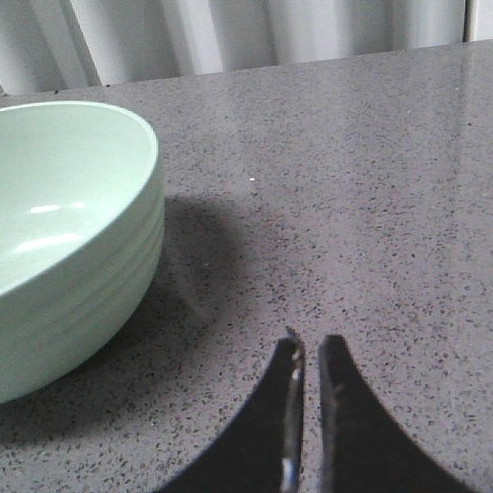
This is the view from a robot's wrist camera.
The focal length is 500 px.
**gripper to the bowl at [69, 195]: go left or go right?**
left

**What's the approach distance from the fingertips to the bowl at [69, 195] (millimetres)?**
228 mm

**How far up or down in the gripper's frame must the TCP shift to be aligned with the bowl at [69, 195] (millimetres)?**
down: 22 mm

